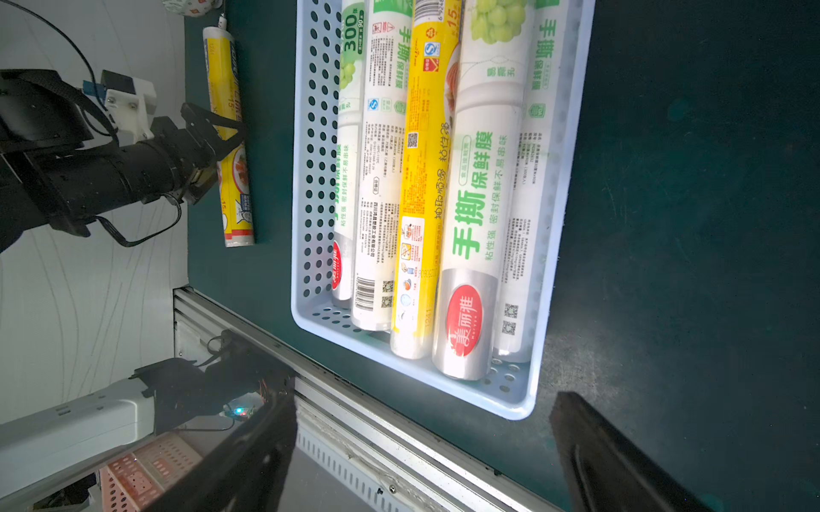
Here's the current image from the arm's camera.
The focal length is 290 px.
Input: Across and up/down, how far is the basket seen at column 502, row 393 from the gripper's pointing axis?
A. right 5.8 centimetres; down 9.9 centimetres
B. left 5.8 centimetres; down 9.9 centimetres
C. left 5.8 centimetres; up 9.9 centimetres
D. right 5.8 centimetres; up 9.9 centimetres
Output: A
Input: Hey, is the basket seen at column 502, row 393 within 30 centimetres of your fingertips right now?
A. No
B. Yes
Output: B
